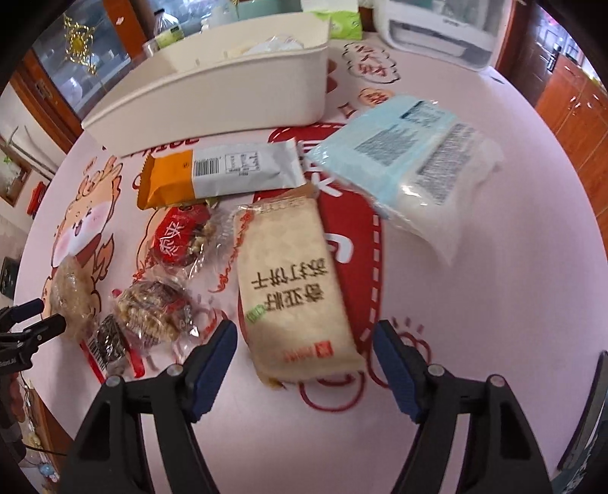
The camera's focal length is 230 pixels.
### Which one is closer up, the spot at 156,316 or the spot at 233,179?
the spot at 156,316

### The spot at 197,139 and the spot at 450,231: which of them is farther from the lens?
the spot at 197,139

### What's the spatial distance between the spot at 197,139 and the spot at 173,90?
2.9 inches

### distance camera the spot at 393,237
6.0 inches

### Give the depth of the spot at 173,90 relative to the camera.
5.6 inches

### Distance from the spot at 230,390 to the spot at 156,316?
2.6 inches

### How far is the spot at 230,390 from where the picture was taken?
5.0 inches

### I need the actual distance from the spot at 233,179 to the spot at 393,237, not the on-screen one.
4.7 inches

